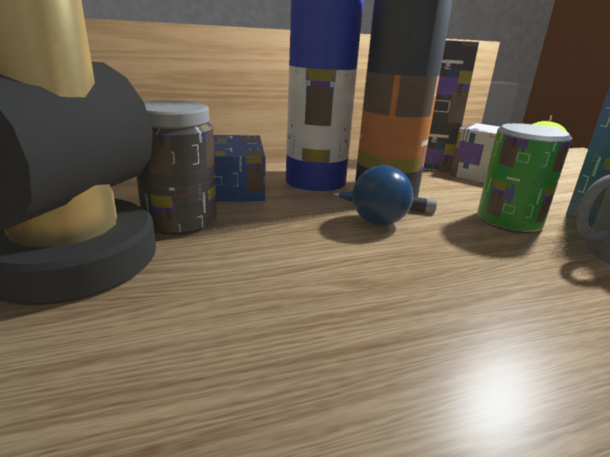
Operator: For my depth test, please say which of the ball at pixel (383, 195) and the box at pixel (239, 167) is the farther object.
(A) the box
(B) the ball
Robot: A
Operator: Going by depth from the camera, is the point at (483, 179) the nearer one relative to the point at (200, 155)?
(A) Yes
(B) No
Robot: B
Operator: how far the ball at pixel (383, 195) from the jar at pixel (179, 168)
(A) 20.4 centimetres
(B) 34.4 centimetres
Robot: A
